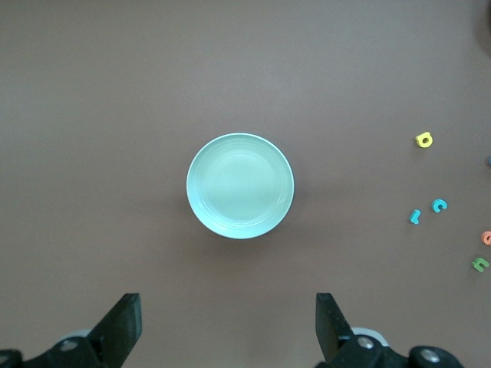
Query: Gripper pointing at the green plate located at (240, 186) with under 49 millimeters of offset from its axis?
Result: Yes
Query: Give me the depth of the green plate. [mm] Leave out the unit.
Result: 568
